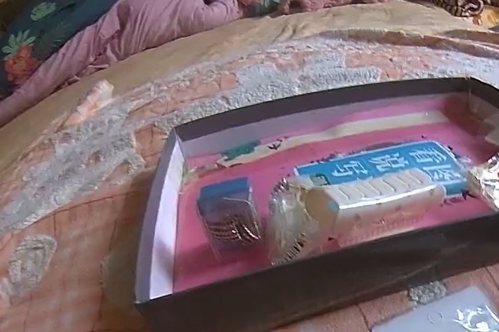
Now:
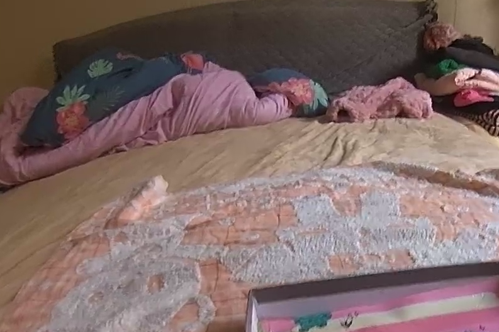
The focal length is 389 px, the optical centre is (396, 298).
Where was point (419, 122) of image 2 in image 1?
[375, 5]
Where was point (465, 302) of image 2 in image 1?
[407, 119]
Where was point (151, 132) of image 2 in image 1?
[101, 57]
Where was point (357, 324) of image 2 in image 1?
[286, 145]
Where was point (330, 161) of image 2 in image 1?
[278, 39]
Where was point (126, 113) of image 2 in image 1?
[73, 44]
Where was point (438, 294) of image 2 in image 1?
[376, 113]
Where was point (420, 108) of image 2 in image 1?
out of view
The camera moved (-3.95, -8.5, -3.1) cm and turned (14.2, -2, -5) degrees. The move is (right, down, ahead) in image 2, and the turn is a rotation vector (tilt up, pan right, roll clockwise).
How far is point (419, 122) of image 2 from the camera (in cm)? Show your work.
Match in image 1: (375, 5)
Lens distortion: too large to triangulate
Depth by eye ≈ 132.8 cm
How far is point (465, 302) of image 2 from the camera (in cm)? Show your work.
Match in image 1: (407, 119)
Lens distortion: too large to triangulate
Depth by eye ≈ 41.0 cm
